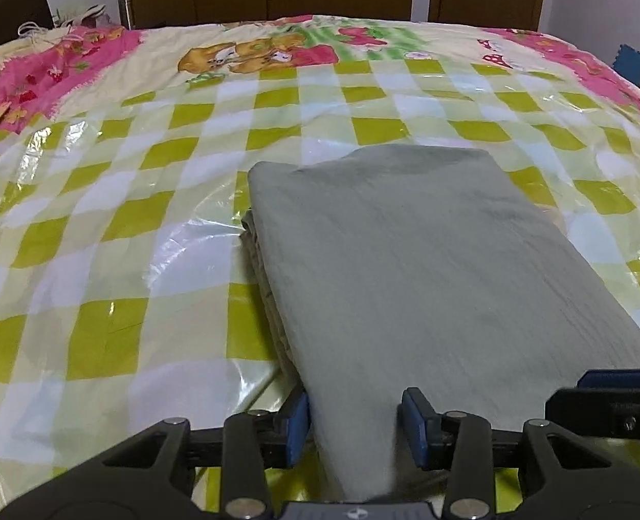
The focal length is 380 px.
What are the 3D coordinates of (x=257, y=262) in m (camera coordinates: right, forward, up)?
(-0.036, 0.219, -0.001)

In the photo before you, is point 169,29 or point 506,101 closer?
point 506,101

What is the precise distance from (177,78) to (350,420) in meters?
0.687

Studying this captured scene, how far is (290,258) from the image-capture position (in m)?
0.193

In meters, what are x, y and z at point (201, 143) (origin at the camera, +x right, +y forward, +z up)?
(-0.126, 0.378, 0.124)

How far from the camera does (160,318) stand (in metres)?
0.218

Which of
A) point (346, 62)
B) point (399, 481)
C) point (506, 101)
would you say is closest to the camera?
point (399, 481)

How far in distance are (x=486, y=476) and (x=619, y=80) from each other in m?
1.201

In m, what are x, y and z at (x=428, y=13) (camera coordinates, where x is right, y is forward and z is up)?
(0.728, 2.288, 1.835)

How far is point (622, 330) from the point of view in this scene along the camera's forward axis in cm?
16.2

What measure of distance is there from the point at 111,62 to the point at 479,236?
0.976 meters

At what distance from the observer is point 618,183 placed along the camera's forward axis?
31.9cm

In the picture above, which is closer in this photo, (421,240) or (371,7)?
(421,240)

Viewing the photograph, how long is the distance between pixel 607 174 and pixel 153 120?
551 millimetres

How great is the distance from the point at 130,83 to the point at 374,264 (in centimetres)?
69.7

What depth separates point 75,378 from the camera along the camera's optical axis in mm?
189

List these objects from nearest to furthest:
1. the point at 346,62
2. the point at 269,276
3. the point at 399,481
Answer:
the point at 399,481, the point at 269,276, the point at 346,62

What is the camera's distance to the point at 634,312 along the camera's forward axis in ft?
0.686

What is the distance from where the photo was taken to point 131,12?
1320mm

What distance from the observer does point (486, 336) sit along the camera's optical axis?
0.169 m

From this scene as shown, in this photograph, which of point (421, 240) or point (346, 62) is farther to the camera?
point (346, 62)

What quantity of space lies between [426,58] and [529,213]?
43.6cm

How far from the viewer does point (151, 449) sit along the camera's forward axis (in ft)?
0.248
